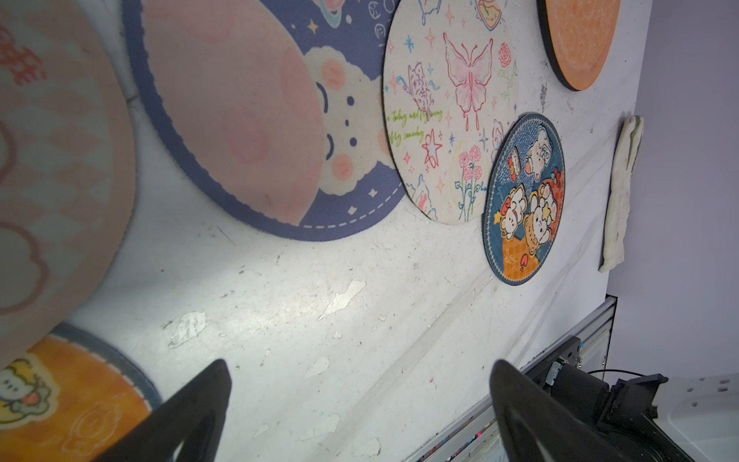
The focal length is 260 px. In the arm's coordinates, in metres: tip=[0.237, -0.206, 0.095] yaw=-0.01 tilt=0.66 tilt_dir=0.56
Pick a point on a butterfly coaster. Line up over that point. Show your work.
Butterfly coaster: pixel (450, 76)
Spot straight below the gripper: (296, 301)
Offset right in the picture ≈ 0.127 m
Offset up in the picture ≈ 0.147 m
Picture right, in the arm's axes = (cos(yaw), sin(yaw)) = (cos(-0.01), sin(-0.01)) = (1.000, -0.010)
Picture up, in the arm's axes = (-sin(yaw), cos(yaw)) = (0.010, 1.000)
Move = offset right × picture right + offset up × picture up = 0.127 × (1.000, -0.010) + 0.147 × (0.010, 1.000) = (0.128, 0.146) m
Target = tip + move = (0.237, -0.206) + (0.128, 0.146) = (0.365, -0.060) m
Distance to move = √(0.128² + 0.146²) = 0.194 m
Lined up before moving (within 0.02 m)? 0.194 ≥ 0.02, so no
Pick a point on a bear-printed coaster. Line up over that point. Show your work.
Bear-printed coaster: pixel (524, 204)
Spot straight below the gripper: (296, 301)
Offset right in the picture ≈ 0.263 m
Offset up in the picture ≈ 0.050 m
Picture right, in the arm's axes = (cos(yaw), sin(yaw)) = (cos(-0.01), sin(-0.01)) = (1.000, -0.010)
Picture up, in the arm's axes = (-sin(yaw), cos(yaw)) = (0.010, 1.000)
Move = offset right × picture right + offset up × picture up = 0.263 × (1.000, -0.010) + 0.050 × (0.010, 1.000) = (0.264, 0.047) m
Target = tip + move = (0.237, -0.206) + (0.264, 0.047) = (0.501, -0.159) m
Distance to move = √(0.264² + 0.047²) = 0.268 m
Lined up before moving (within 0.02 m)? 0.268 ≥ 0.02, so no
